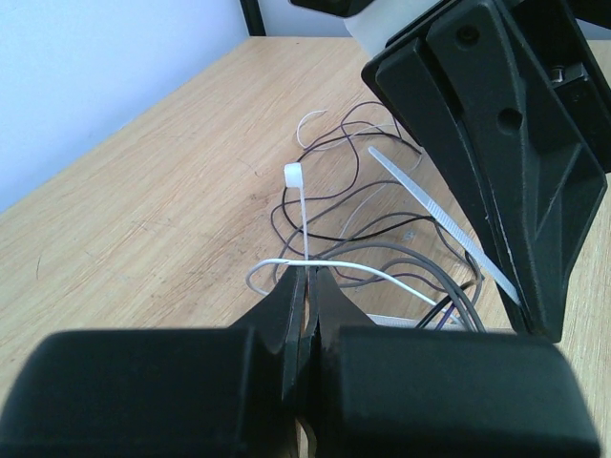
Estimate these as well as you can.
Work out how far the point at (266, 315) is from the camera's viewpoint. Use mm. 89
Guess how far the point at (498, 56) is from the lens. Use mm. 122
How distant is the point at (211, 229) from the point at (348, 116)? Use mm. 245
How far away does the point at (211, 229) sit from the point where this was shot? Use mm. 409
